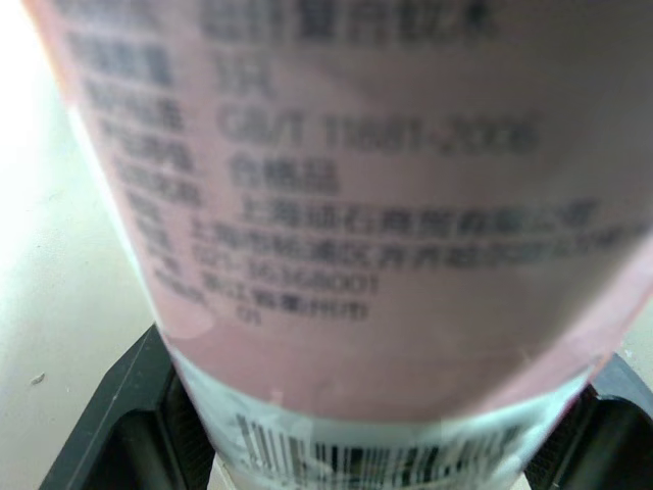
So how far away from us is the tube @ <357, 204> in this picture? around 4.1 cm
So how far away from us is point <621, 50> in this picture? around 3.6 cm
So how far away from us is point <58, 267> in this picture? around 12.5 cm
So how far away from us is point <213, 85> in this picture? around 3.9 cm
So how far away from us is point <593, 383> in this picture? around 6.1 cm
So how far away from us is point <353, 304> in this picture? around 4.7 cm
